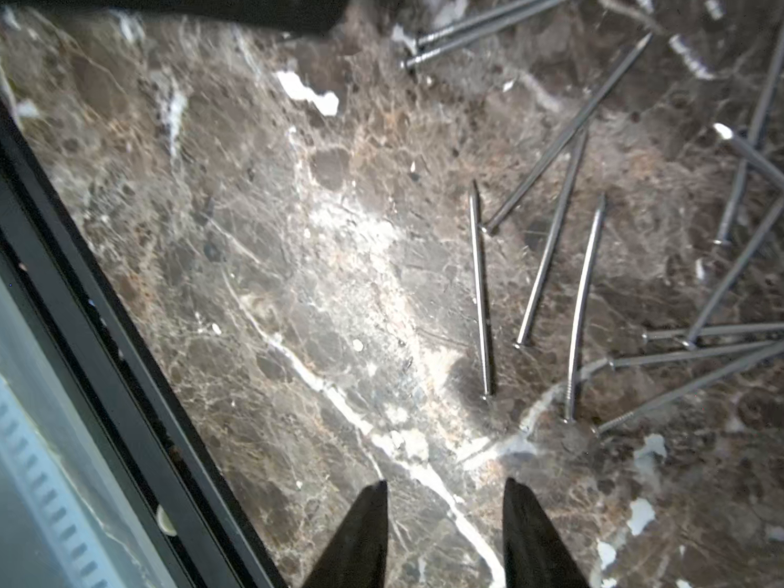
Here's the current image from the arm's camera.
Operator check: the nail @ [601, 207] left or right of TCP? For the nail @ [601, 207], it's right.
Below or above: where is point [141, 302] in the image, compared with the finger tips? In the image, point [141, 302] is above the finger tips.
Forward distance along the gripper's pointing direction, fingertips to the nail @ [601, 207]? Close to 5.4 centimeters.
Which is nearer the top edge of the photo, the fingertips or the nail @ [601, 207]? The nail @ [601, 207] is closer to the top edge than the fingertips.
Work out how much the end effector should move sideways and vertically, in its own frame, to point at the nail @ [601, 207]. Move 5.2 centimeters to the right and 6.0 centimeters up.
